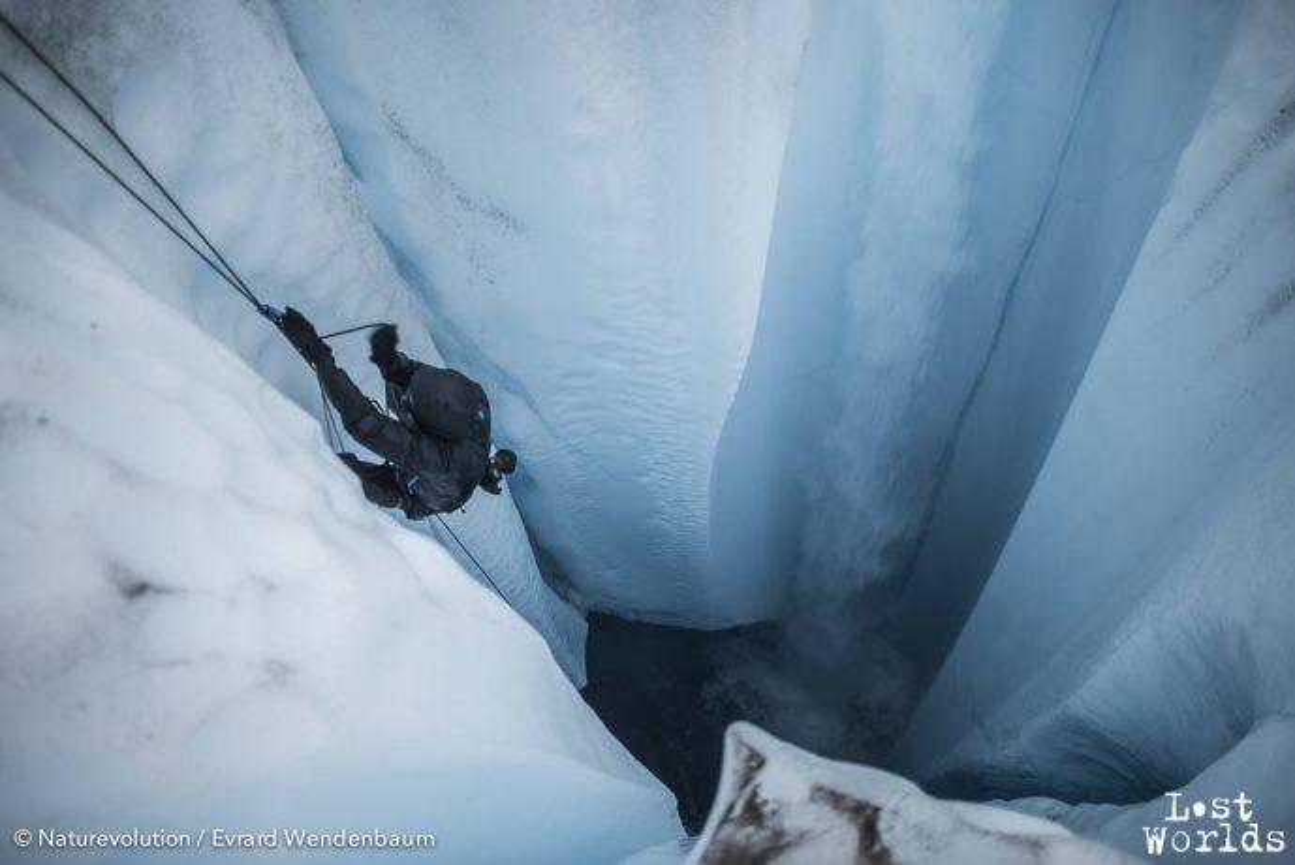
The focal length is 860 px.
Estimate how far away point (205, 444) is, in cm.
257.3
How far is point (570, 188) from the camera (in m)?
3.814
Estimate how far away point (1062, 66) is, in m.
4.471
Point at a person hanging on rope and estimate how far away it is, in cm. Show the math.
Location: (416, 429)
Edges: (267, 307), (499, 493)
Apparent span = sqrt((499 - 267)^2 + (493 - 307)^2) = 297 px
True span: about 130.0 cm
Distance from the camera = focal length * true span / apparent span = 860 * 130.0 / 297 = 376.4 cm
